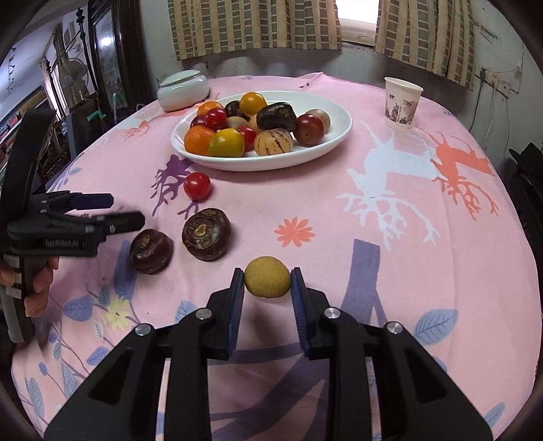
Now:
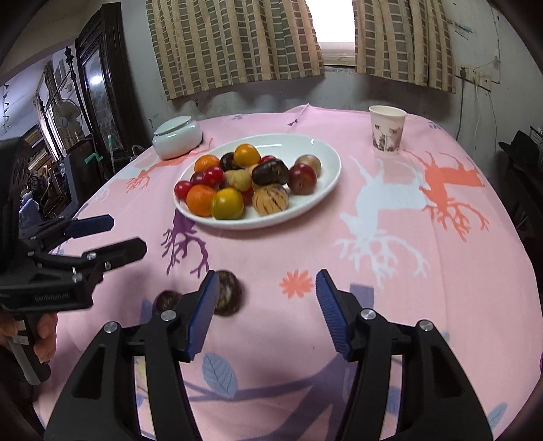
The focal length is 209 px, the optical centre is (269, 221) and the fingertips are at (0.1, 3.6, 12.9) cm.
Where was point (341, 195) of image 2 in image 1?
[349, 152]
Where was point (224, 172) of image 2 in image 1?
[227, 118]
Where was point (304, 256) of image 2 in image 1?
[305, 204]
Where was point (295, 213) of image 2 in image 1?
[299, 158]
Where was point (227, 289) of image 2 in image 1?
[214, 229]
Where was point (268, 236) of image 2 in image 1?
[267, 180]
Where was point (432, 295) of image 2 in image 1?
[442, 265]
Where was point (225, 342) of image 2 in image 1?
[205, 290]
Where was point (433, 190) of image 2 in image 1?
[444, 165]
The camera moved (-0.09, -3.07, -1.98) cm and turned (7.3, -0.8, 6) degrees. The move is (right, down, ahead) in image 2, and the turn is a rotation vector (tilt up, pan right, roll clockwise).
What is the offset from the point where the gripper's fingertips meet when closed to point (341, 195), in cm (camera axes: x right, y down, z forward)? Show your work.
Same point in image 1: (349, 152)
Lens distortion: too large to triangulate
Estimated depth ≈ 26.9 cm
Right of the camera ≈ 9.7 cm
Down from the camera ≈ -3.5 cm
From the fingertips = (right, down, depth) - fingertips = (9.7, -3.5, 26.9) - (0.1, 3.6, 12.9) = (9.6, -7.1, 14.0) cm
Between the fingers? no
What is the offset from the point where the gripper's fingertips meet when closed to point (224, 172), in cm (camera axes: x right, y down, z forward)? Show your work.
Same point in image 1: (227, 118)
Lens distortion: too large to triangulate
Estimated depth ≈ 29.8 cm
Right of the camera ≈ -6.6 cm
Down from the camera ≈ -7.2 cm
From the fingertips = (right, down, depth) - fingertips = (-6.6, -7.2, 29.8) - (0.1, 3.6, 12.9) = (-6.7, -10.8, 16.9) cm
Between the fingers? no
